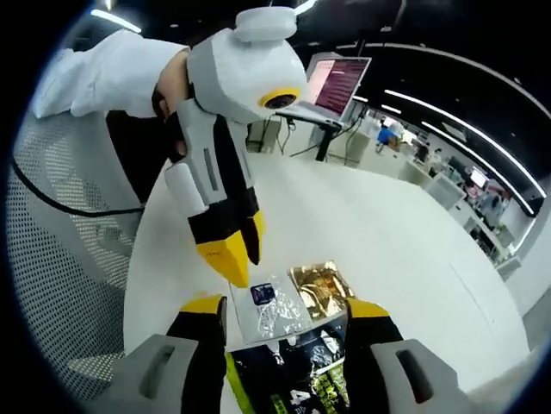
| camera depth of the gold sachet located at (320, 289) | 18cm |
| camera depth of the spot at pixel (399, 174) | 209cm |
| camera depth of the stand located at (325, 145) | 69cm |
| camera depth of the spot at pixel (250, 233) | 16cm |
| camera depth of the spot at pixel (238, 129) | 14cm |
